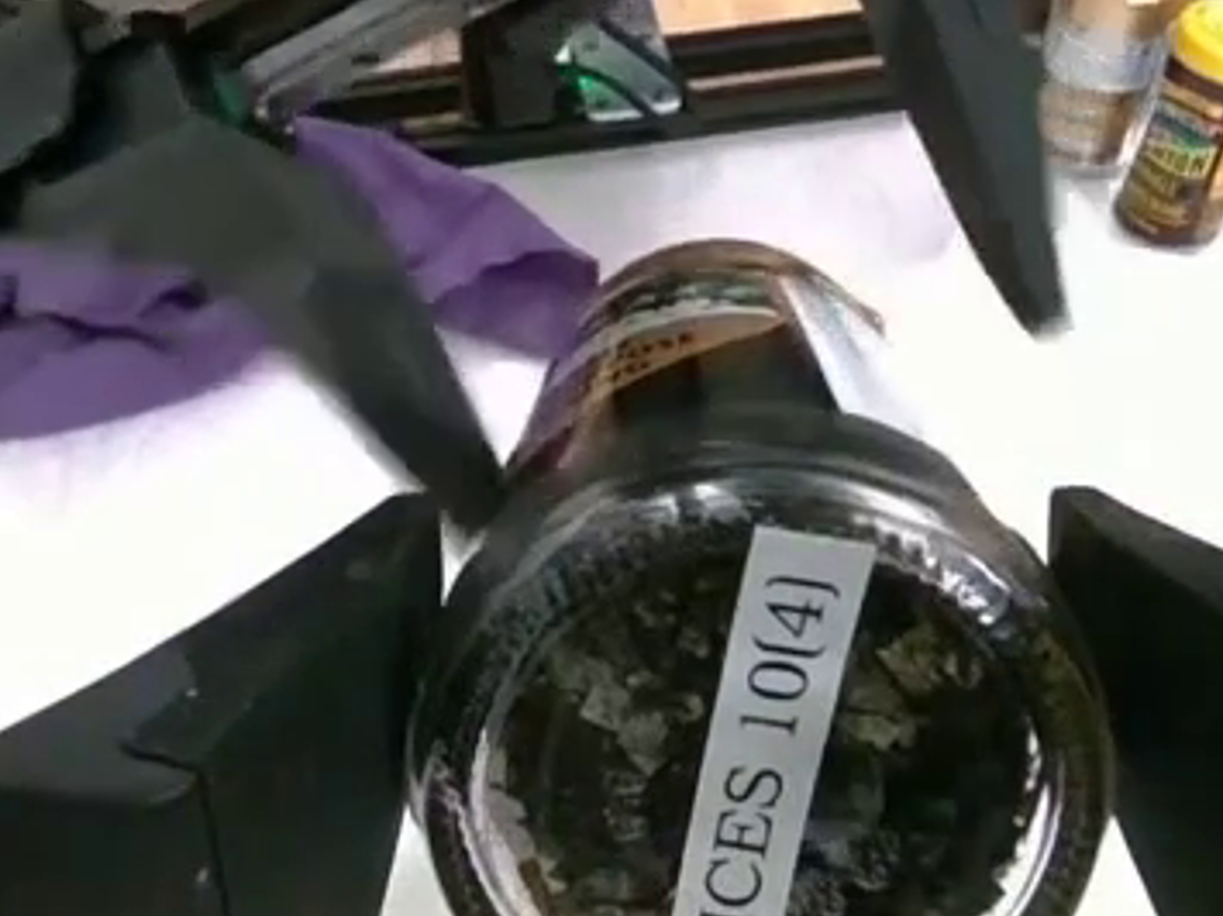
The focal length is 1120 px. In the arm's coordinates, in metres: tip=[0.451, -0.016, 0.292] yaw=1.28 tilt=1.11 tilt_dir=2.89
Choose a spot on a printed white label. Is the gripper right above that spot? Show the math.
Printed white label: pixel (807, 569)
Spot straight below the gripper: (757, 537)
Gap right in the picture ≈ 0.003 m
Gap up in the picture ≈ -0.019 m
Picture right, in the arm's axes = (cos(yaw), sin(yaw)) = (cos(1.28), sin(1.28)) = (0.287, 0.958)
Picture up, in the arm's axes = (-sin(yaw), cos(yaw)) = (-0.958, 0.287)
Move = gap right × picture right + gap up × picture up = 0.003 × (0.287, 0.958) + (-0.019) × (-0.958, 0.287) = (0.019, -0.003) m
Goal = tip + move = (0.451, -0.016) + (0.019, -0.003) = (0.470, -0.019) m
Distance to move = √(0.019² + (-0.003)²) = 0.019 m
Lined up (within 0.02 m)? 0.019 < 0.02, so yes
